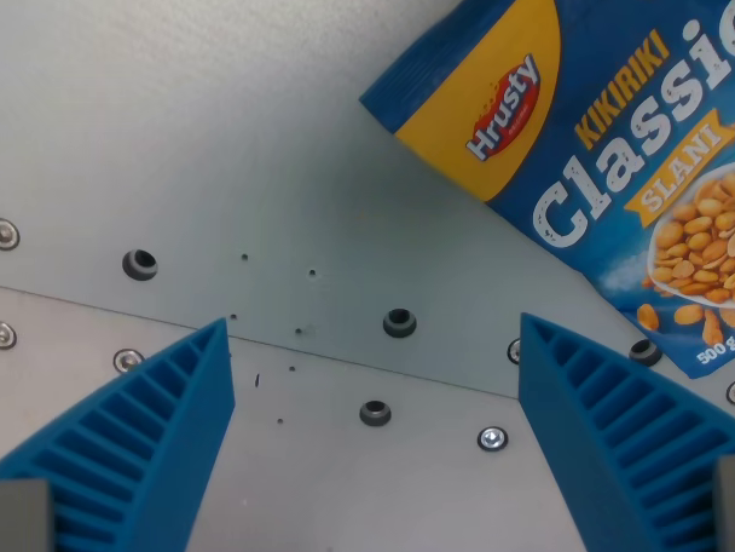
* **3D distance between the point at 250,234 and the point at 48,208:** 0.100 meters.
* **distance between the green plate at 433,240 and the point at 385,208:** Can't see any green plate.
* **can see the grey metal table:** Yes.
